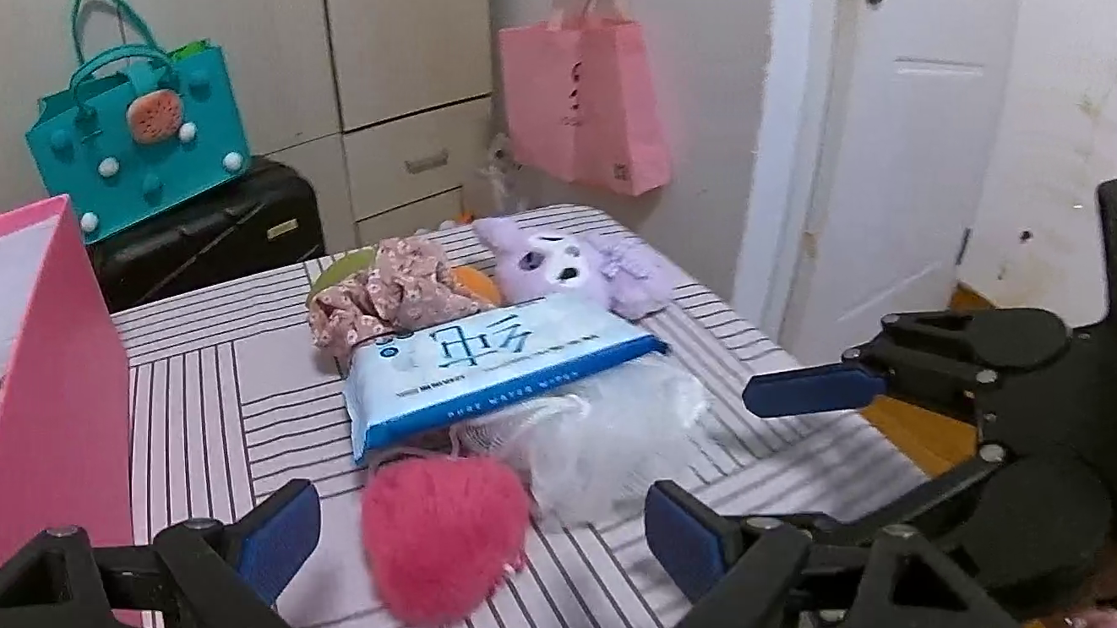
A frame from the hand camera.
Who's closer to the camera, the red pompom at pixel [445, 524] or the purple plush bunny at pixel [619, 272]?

the red pompom

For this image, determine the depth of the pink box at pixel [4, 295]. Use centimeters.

about 27.7 centimeters

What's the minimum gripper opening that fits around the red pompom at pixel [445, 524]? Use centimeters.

about 5.6 centimeters

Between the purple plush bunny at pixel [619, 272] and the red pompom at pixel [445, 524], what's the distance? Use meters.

about 0.192 meters

